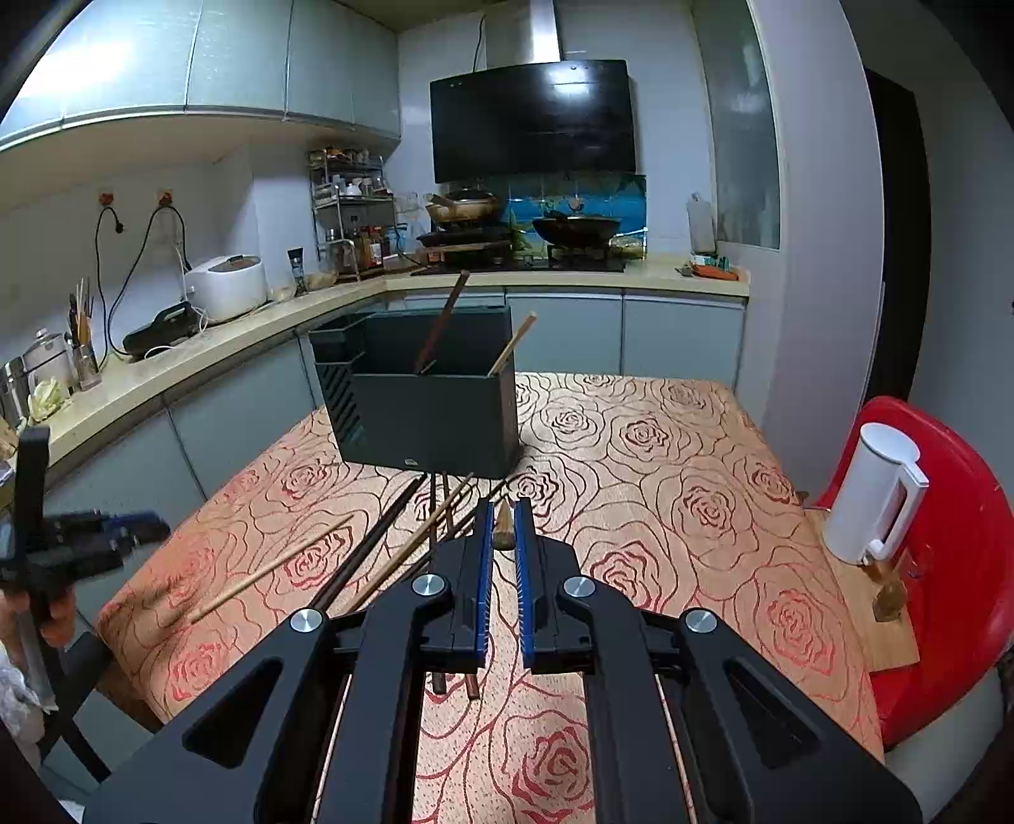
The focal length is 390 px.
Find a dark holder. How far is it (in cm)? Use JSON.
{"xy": [431, 406], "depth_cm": 37.3}
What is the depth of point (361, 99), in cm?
115.7
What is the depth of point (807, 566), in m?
0.24
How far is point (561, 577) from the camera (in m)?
0.09
